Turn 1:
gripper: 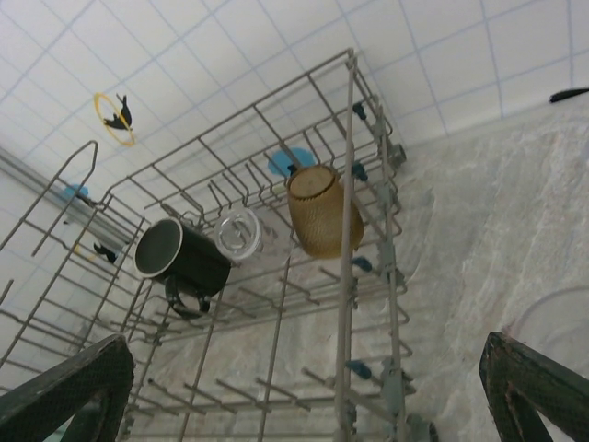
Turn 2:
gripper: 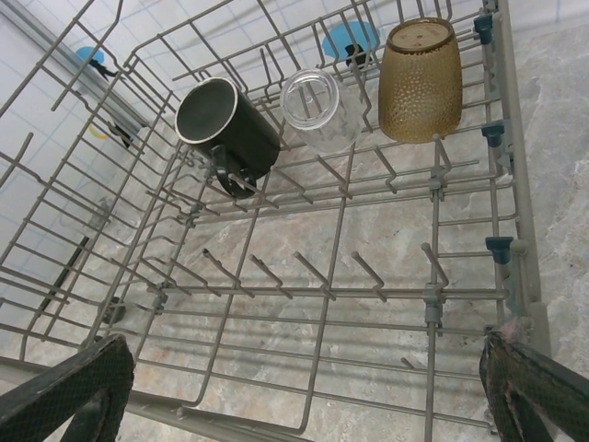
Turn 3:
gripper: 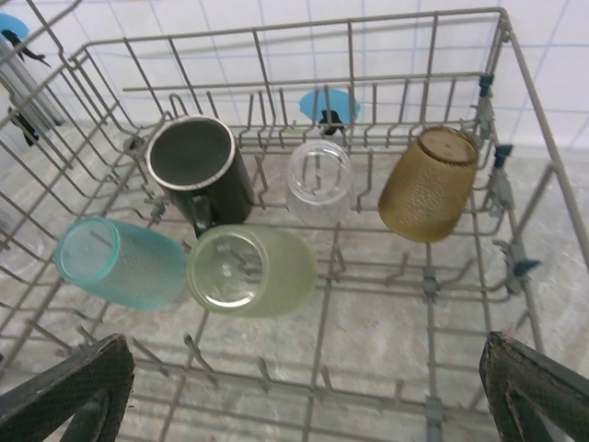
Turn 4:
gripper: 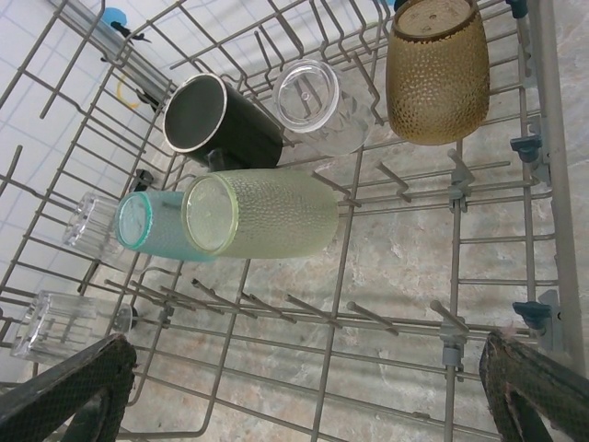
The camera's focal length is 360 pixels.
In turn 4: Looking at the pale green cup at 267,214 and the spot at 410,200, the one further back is the spot at 410,200.
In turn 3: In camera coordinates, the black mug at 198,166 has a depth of 312 mm.
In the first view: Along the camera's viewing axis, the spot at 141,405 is 477 mm out.
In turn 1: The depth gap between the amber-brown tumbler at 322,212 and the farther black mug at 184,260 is 88 mm.
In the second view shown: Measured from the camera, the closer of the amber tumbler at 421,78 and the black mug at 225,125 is the amber tumbler.
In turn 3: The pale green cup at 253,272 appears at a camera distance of 231 mm.
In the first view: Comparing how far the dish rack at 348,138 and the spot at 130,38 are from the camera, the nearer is the dish rack at 348,138.
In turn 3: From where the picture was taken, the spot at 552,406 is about 68 mm away.
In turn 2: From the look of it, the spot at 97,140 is 797 mm from the camera.
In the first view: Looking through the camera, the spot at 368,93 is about 476 mm away.
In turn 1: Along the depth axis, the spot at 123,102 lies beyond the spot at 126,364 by 493 mm.
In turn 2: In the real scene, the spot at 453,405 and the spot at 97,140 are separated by 840 mm, point to point.
